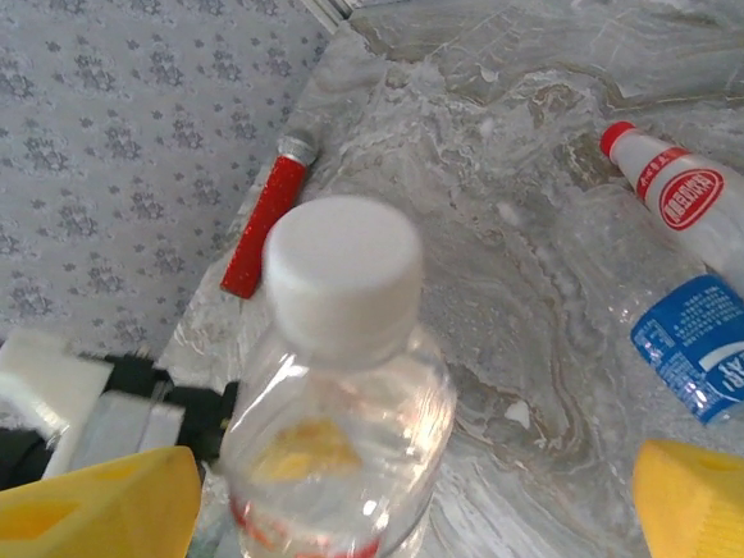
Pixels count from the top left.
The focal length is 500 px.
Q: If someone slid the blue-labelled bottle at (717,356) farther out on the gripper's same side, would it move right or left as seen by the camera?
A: right
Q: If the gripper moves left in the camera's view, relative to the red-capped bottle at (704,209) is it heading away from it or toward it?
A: away from it
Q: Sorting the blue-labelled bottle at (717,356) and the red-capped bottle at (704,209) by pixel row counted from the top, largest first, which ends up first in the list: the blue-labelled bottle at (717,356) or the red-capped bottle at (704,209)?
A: the blue-labelled bottle
